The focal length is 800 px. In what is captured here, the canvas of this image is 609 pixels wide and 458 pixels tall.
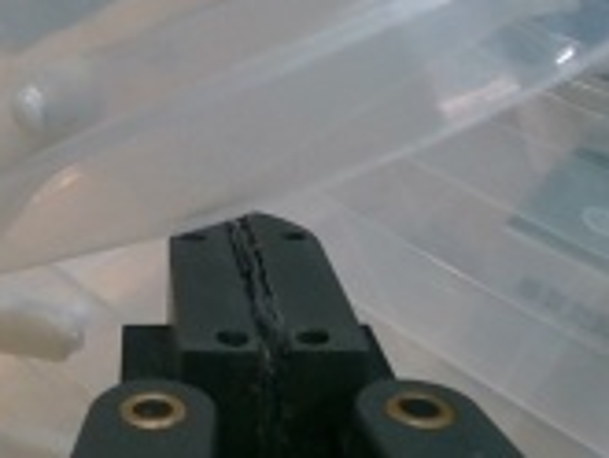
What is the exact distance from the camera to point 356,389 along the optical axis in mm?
84

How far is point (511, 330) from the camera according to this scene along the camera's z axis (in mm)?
370

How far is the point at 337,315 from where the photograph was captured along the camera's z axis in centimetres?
9.0

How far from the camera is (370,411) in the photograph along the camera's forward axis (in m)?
0.07

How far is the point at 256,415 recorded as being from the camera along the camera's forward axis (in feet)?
0.27

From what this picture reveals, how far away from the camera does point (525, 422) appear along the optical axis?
329mm

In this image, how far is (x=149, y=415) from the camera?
0.243 feet

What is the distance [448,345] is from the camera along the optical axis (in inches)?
14.05
